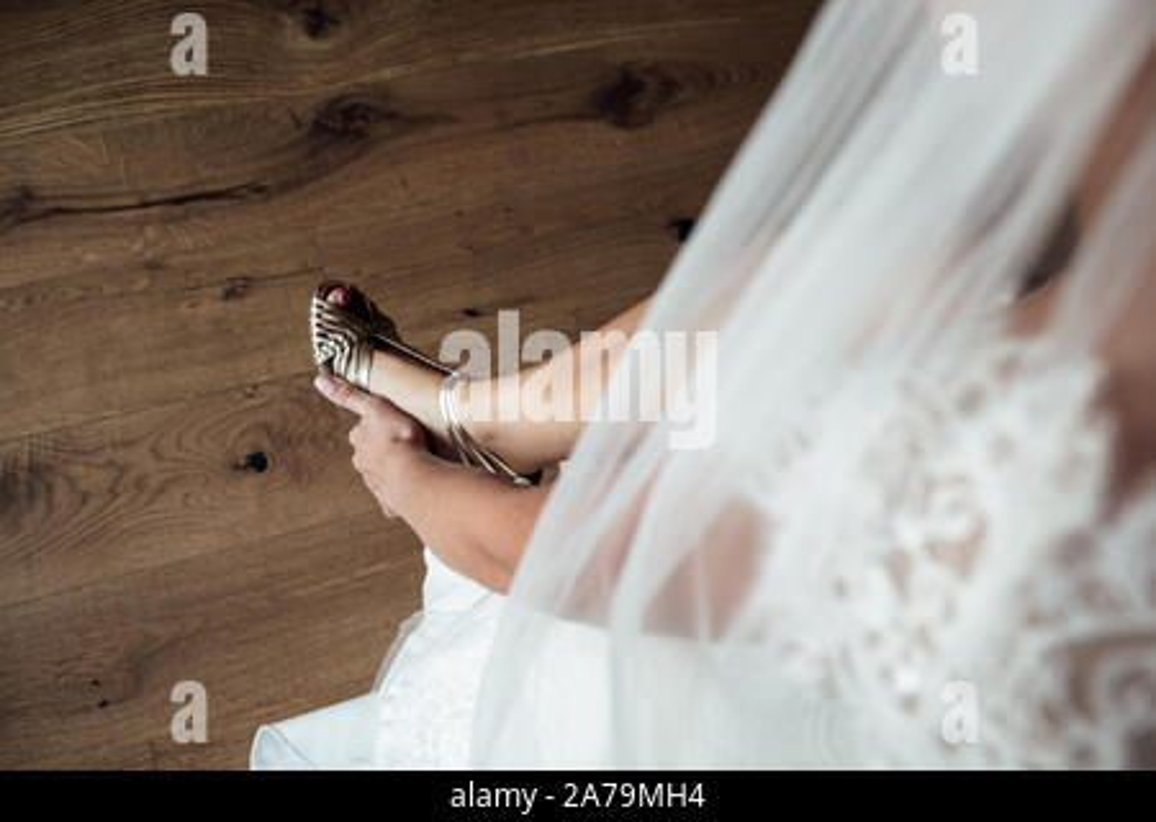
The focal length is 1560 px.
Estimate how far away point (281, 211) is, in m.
1.322
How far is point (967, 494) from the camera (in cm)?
72.9
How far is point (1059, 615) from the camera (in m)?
0.716
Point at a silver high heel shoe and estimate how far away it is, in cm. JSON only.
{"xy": [381, 332], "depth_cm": 120.5}
